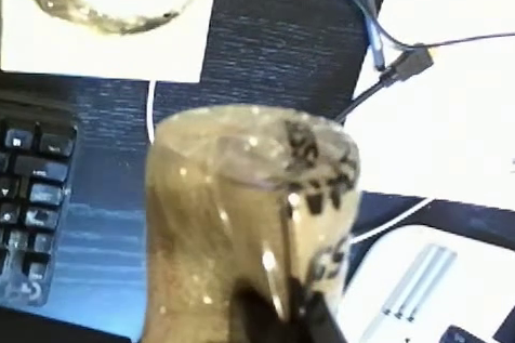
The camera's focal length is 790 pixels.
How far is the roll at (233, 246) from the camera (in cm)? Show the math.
True span ~ 4.3 cm
Opposite edges: (146, 243), (346, 250)
Span in the image = sqrt((346 - 146)**2 + (250 - 243)**2) = 200 px
Depth = focal length * true span / span in the image = 790 * 4.3 / 200 = 17.0 cm
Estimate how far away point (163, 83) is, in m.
0.574
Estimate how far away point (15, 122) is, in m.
0.545
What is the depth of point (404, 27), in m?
0.583
